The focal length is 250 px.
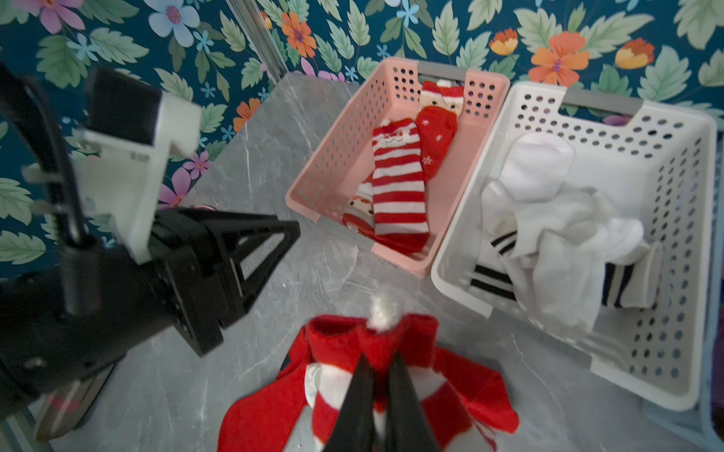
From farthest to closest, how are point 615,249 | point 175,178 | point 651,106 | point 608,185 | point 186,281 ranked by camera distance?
point 175,178, point 608,185, point 651,106, point 615,249, point 186,281

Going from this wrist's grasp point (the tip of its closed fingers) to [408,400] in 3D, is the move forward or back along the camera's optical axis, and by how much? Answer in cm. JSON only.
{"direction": "back", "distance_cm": 2.8}

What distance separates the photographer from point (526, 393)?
270 millimetres

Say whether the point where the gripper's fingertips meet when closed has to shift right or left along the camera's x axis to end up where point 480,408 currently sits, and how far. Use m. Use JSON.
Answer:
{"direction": "right", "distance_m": 0.108}

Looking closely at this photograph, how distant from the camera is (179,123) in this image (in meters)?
0.142

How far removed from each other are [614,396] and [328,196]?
0.402 metres

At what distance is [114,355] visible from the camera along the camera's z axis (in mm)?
128

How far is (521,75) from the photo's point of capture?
1.276 ft

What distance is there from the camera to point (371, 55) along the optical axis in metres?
0.489

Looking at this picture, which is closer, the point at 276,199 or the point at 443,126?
the point at 443,126

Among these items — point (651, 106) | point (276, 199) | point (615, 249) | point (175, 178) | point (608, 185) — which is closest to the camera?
point (615, 249)

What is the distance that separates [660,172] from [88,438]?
80.5 centimetres

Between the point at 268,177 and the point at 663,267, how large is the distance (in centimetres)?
55.4

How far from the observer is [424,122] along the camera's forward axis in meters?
0.426

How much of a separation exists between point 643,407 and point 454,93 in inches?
16.11

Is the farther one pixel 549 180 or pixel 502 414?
pixel 549 180

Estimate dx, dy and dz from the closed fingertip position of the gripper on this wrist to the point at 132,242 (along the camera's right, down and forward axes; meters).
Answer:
(-0.128, -0.040, 0.038)

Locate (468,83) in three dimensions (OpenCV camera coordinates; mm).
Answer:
(141, -190, 379)

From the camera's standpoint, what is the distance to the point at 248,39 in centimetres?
57.2

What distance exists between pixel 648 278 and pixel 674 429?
12.5 centimetres

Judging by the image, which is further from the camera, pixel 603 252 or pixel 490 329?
pixel 490 329

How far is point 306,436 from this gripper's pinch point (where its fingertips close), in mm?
283

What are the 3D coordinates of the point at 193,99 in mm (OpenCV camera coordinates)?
(-369, -230, 518)

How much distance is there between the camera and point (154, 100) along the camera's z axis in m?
0.133

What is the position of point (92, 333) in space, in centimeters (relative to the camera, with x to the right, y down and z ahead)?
(-13.3, 5.0, 12.0)

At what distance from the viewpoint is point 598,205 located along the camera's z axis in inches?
10.75

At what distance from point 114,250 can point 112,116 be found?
0.217 ft
